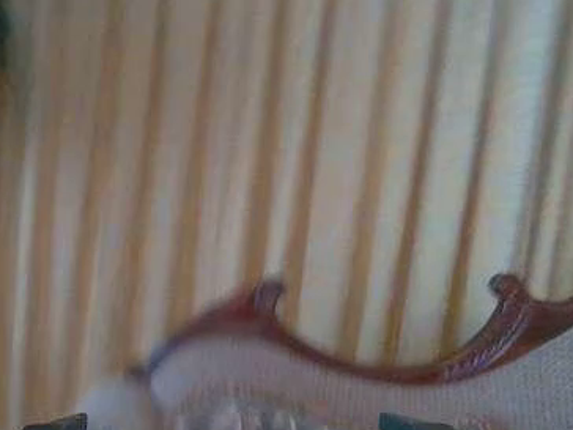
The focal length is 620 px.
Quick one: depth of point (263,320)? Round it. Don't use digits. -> One hundred fifty-one centimetres
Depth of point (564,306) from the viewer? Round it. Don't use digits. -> One hundred fifty-five centimetres
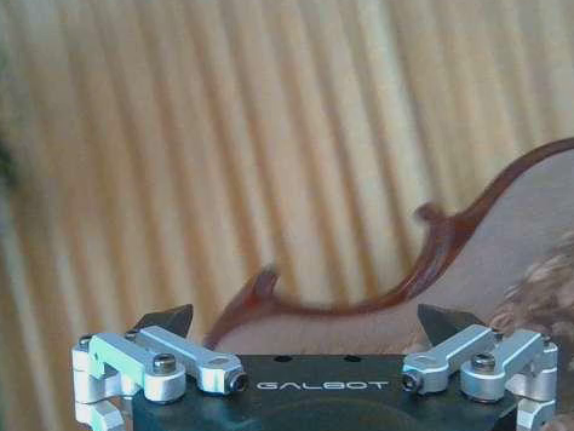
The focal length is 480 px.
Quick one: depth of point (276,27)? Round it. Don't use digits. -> Two hundred three centimetres
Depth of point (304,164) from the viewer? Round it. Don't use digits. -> Two hundred six centimetres
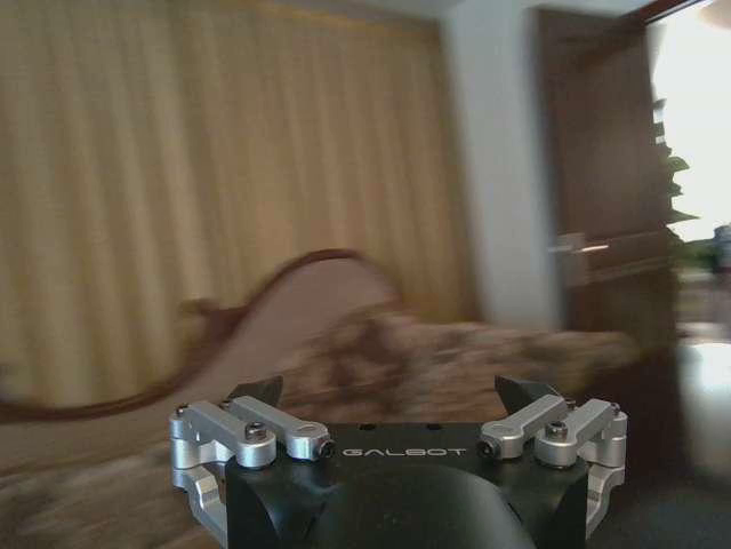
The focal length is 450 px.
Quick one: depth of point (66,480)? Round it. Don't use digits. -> Ninety-five centimetres
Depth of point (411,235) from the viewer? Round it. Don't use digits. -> Two hundred twenty-nine centimetres
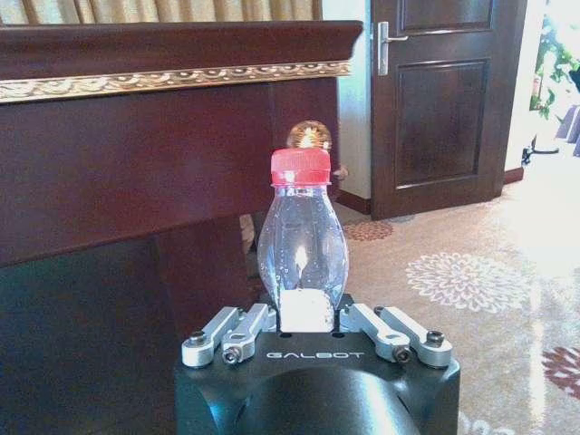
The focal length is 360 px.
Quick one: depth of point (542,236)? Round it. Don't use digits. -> One hundred sixty-four centimetres
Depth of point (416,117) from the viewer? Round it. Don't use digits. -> One hundred eighty-three centimetres
